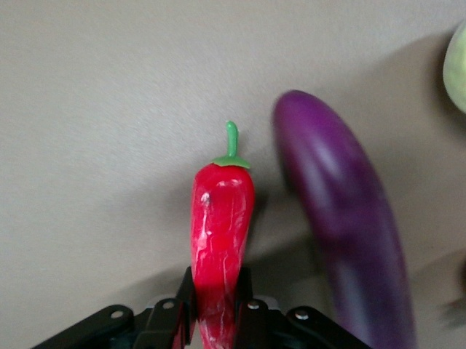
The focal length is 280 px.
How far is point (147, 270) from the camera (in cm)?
16.3
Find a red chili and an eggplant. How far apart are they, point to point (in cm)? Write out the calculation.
Red chili: pixel (222, 200), depth: about 11.7 cm
Eggplant: pixel (330, 172), depth: about 12.0 cm
Offset across the image: about 4.8 cm
Depth offset = 12.0 - 11.7 = 0.3 cm
Distance = sqrt(offset across the image^2 + depth offset^2) = sqrt(4.8^2 + 0.3^2) = 4.8 cm
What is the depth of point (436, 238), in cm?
17.1
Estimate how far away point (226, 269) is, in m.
0.124
